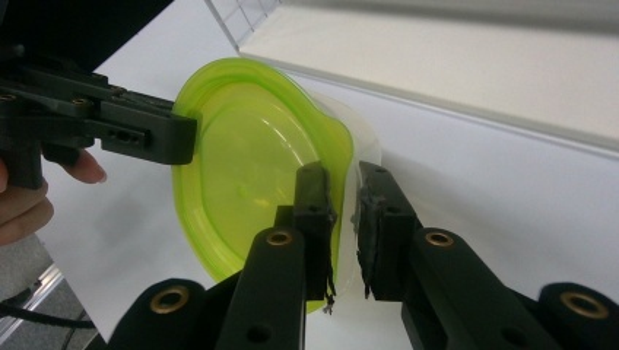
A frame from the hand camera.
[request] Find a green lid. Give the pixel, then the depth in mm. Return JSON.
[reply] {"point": [248, 166], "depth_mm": 136}
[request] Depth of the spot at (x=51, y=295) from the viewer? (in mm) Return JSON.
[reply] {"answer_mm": 1136}
